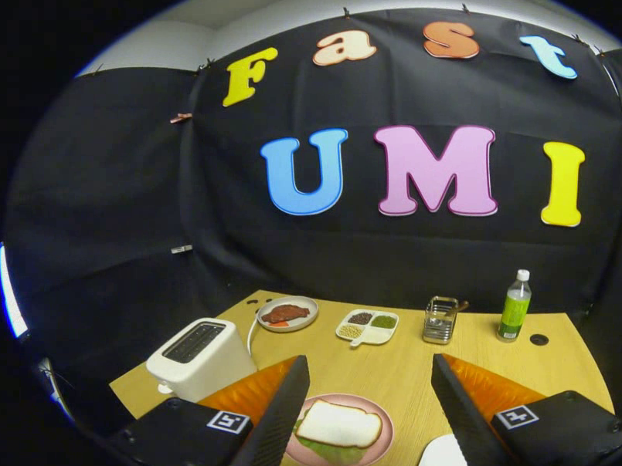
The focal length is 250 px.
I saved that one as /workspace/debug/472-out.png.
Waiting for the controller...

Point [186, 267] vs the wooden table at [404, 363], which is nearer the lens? wooden table at [404, 363]
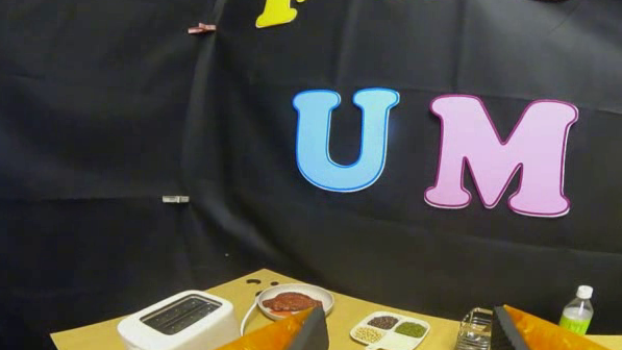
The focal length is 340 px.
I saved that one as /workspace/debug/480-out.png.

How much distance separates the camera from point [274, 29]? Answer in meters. 1.067
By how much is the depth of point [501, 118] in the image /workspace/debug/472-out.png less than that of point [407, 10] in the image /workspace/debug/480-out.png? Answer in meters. 0.298
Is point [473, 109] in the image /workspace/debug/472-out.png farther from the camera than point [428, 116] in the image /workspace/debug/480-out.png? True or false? False
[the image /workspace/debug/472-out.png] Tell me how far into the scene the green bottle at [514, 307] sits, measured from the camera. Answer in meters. 0.391
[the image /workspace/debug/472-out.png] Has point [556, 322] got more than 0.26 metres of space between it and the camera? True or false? True
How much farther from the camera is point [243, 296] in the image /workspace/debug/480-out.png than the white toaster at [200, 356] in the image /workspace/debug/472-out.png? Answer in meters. 0.570
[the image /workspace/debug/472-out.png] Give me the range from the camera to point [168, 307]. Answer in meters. 0.986
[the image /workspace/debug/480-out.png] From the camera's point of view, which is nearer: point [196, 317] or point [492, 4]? point [196, 317]
